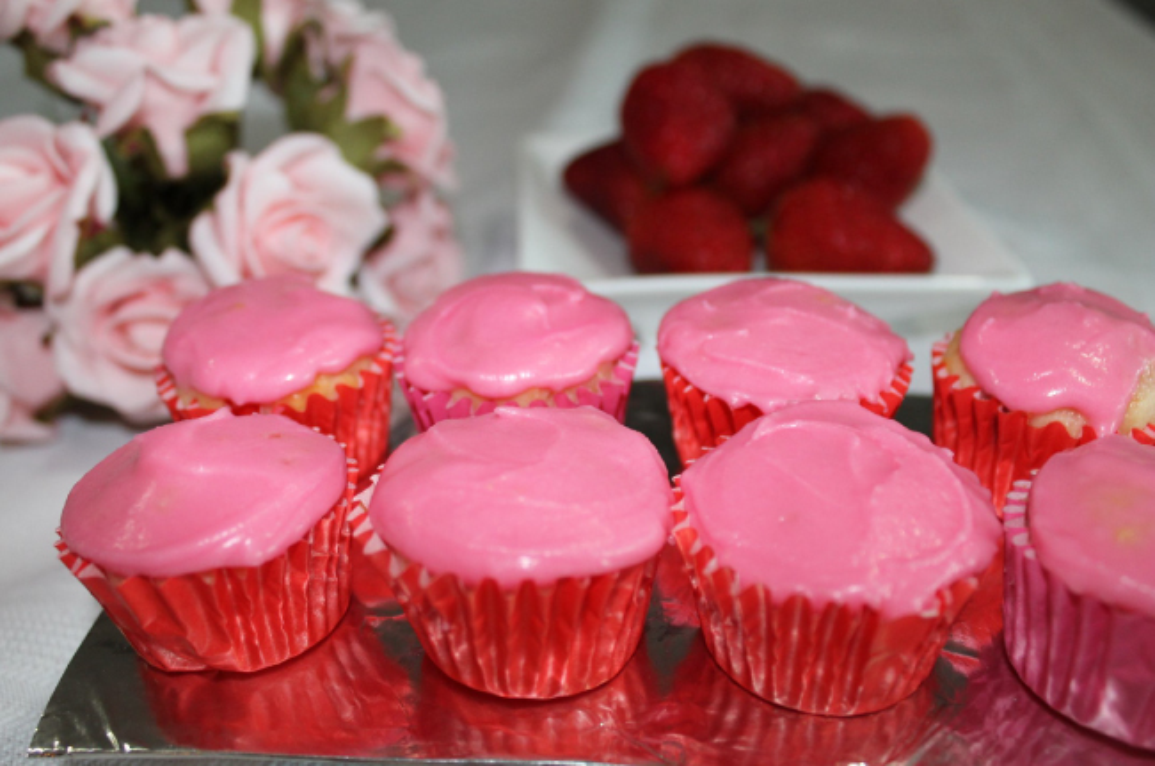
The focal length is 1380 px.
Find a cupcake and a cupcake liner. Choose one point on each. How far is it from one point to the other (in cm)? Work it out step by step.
Cupcake: at (830, 555), depth ≈ 26.1 cm
Cupcake liner: at (231, 601), depth ≈ 27.4 cm
Gap across the image ≈ 11.7 cm
Depth gap = 27.4 - 26.1 = 1.3 cm
Distance = sqrt(gap across the image^2 + depth gap^2) = sqrt(11.7^2 + 1.3^2) = 11.8 cm
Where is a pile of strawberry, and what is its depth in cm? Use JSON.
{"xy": [754, 171], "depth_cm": 45.9}
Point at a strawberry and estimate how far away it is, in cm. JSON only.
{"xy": [841, 233], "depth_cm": 42.2}
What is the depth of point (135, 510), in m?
0.270
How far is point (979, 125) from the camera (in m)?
0.610
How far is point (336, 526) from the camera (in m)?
0.285
